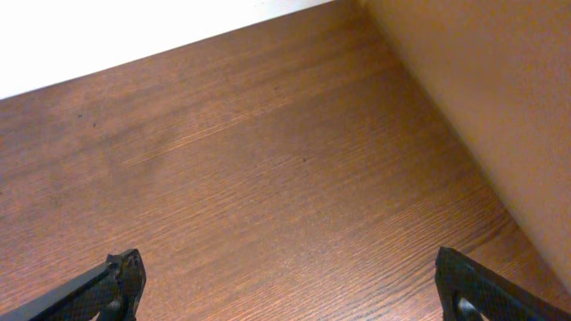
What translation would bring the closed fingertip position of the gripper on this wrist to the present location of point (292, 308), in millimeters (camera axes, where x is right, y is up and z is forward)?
(10, -121, 207)

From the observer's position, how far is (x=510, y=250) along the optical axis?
345 mm

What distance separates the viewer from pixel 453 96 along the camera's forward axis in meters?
0.383

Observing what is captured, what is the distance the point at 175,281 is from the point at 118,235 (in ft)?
0.265

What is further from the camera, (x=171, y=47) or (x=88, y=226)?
(x=171, y=47)

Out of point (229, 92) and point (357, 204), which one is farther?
point (229, 92)

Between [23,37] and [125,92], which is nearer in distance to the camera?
[23,37]

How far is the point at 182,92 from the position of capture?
0.383 m

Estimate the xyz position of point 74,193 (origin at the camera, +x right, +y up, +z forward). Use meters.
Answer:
(-0.236, -0.038, 0.324)

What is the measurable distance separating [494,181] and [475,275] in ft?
1.228

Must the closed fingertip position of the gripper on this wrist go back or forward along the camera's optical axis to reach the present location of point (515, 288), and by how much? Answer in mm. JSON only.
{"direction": "back", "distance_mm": 29}

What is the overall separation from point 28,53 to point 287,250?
1.194 feet

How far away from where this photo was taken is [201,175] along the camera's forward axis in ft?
1.131

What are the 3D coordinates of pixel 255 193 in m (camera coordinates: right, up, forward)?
(-0.032, -0.040, 0.343)

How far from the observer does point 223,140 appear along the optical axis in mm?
363

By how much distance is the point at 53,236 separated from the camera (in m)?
0.306

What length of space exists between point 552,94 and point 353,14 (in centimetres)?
29.0

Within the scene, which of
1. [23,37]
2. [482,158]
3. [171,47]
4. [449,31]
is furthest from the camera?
[171,47]

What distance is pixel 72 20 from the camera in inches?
12.23

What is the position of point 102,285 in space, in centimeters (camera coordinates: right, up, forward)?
(-4.8, -3.4, 7.6)

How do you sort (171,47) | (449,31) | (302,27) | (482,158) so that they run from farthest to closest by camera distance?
(302,27), (171,47), (482,158), (449,31)

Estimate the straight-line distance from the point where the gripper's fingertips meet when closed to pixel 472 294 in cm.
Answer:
5.3

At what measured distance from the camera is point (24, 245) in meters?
0.301

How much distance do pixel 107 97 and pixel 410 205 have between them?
1.335 ft

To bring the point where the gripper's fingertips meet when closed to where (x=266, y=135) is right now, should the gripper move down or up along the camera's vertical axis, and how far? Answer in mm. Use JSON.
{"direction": "up", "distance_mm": 66}

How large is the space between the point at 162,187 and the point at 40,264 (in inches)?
5.50

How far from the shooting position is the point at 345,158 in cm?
37.0
